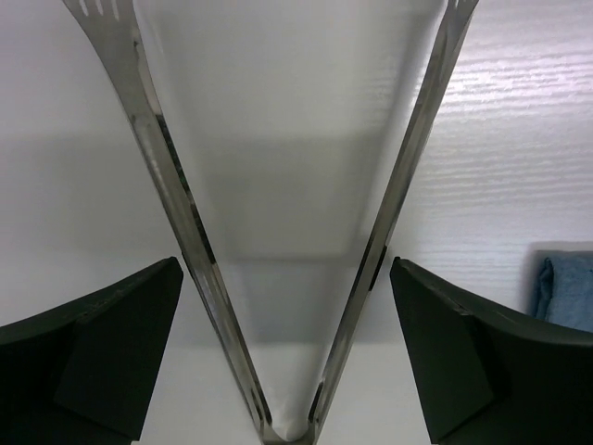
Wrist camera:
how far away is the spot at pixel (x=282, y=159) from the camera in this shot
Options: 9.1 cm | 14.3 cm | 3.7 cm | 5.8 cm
14.3 cm
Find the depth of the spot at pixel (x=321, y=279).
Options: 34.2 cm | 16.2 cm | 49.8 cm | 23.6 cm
16.2 cm
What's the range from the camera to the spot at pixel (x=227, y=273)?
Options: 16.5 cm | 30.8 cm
16.5 cm
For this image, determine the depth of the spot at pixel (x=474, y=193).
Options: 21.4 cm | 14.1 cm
14.1 cm
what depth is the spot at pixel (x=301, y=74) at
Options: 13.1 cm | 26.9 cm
13.1 cm
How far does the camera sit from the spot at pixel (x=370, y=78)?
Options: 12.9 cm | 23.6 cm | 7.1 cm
12.9 cm
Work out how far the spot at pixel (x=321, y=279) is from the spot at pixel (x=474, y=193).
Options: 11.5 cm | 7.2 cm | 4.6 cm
7.2 cm
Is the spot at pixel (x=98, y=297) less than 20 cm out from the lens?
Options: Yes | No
Yes
